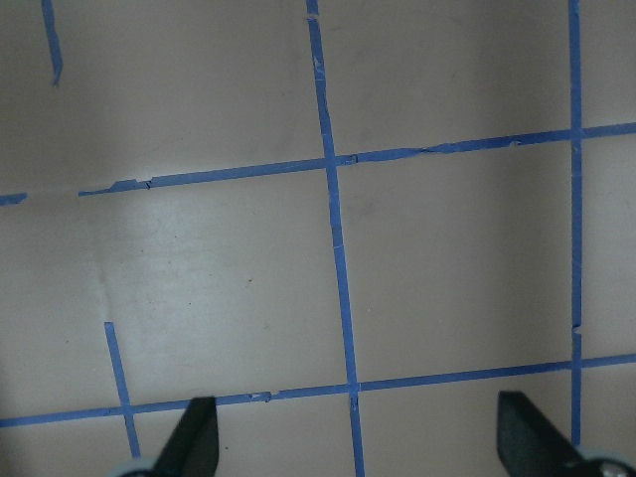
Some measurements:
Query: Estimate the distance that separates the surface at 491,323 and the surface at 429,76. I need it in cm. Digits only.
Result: 25.8
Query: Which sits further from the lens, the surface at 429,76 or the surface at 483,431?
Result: surface at 483,431
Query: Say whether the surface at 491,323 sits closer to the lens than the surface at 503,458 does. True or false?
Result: false
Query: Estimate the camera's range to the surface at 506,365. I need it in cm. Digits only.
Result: 49.2
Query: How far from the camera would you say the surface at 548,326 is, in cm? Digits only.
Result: 48.3
